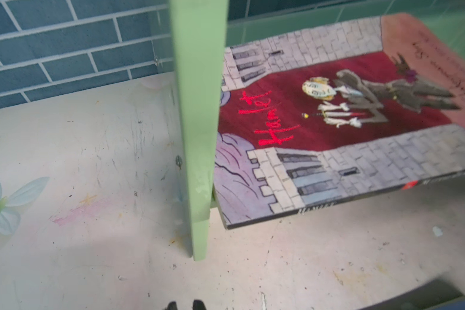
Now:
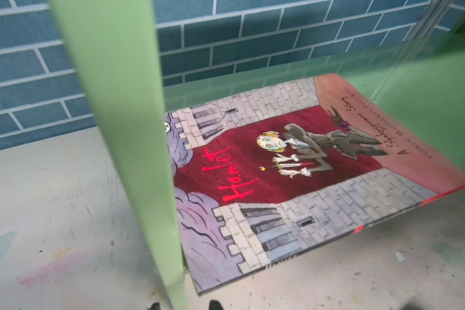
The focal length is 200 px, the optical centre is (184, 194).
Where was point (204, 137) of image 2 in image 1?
[243, 80]
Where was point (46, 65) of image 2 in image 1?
[74, 11]
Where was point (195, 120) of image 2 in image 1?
[234, 61]
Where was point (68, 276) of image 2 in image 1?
[95, 220]
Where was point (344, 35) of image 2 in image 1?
out of view
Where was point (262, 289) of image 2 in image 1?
[281, 249]
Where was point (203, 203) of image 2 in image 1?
[237, 145]
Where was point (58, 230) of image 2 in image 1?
[85, 178]
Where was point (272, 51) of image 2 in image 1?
[320, 0]
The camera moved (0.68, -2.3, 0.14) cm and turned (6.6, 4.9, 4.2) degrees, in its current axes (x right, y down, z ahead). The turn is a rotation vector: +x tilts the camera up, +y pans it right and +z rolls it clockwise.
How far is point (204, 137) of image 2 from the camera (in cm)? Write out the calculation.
Match in image 1: (243, 80)
Lens distortion: small, but non-square pixels can throw off triangulation
Estimated depth ~ 15.6 cm
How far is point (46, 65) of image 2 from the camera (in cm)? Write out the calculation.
Match in image 1: (74, 11)
Lens distortion: small, but non-square pixels can throw off triangulation
Estimated depth ~ 34.0 cm
